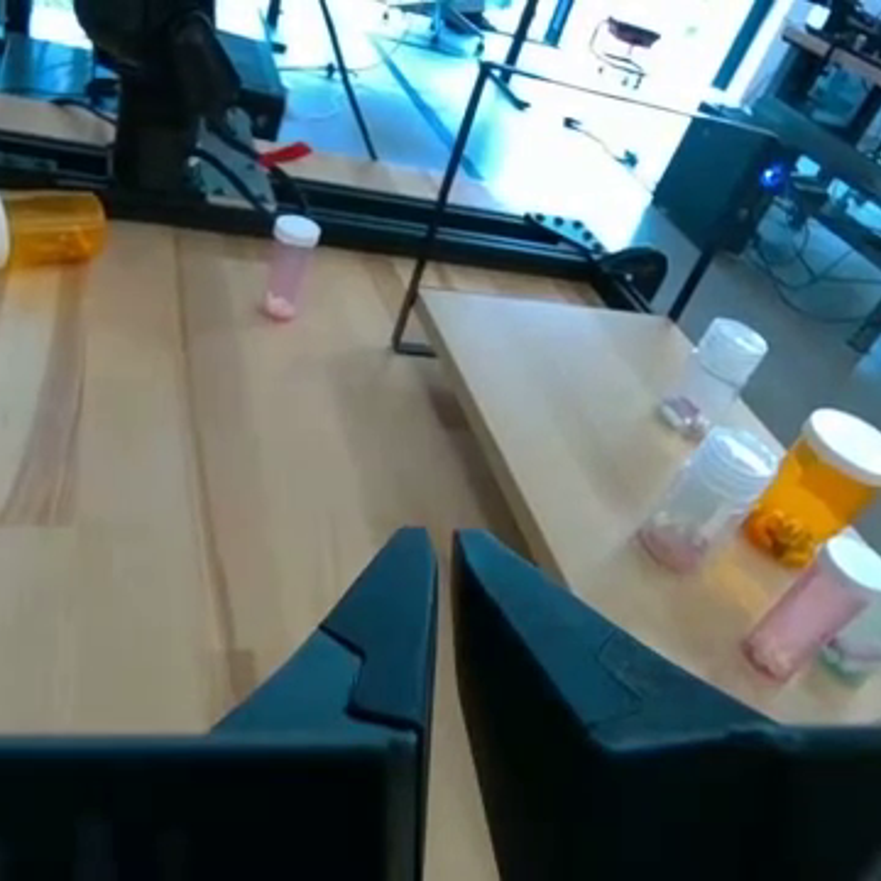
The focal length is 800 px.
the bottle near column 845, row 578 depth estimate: 28.8 centimetres
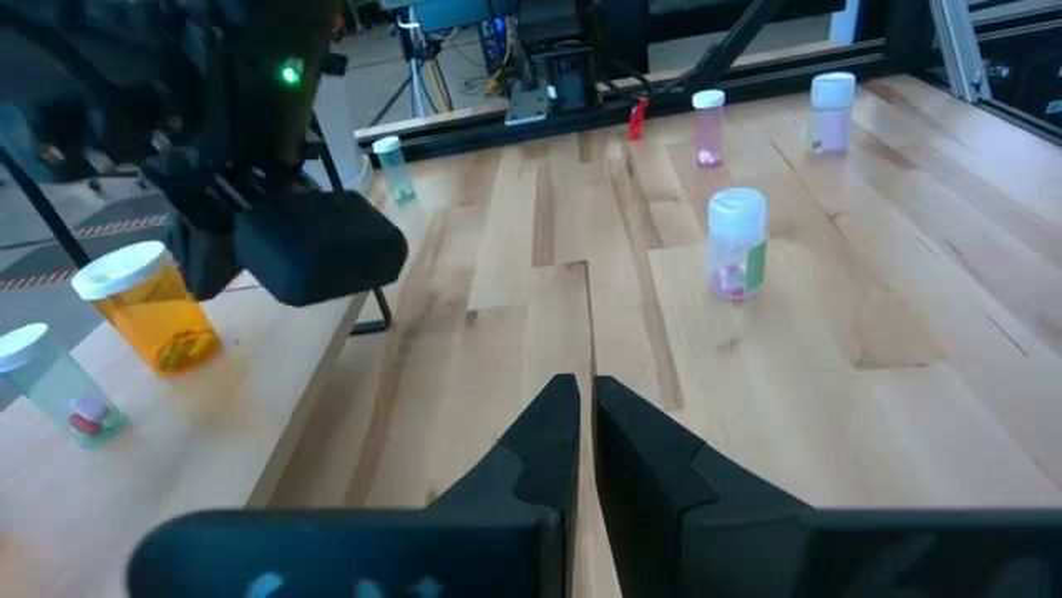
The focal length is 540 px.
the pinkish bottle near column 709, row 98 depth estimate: 46.4 centimetres
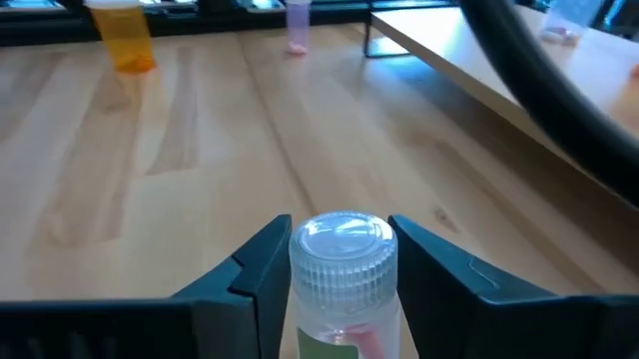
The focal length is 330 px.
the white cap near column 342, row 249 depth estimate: 8.6 centimetres
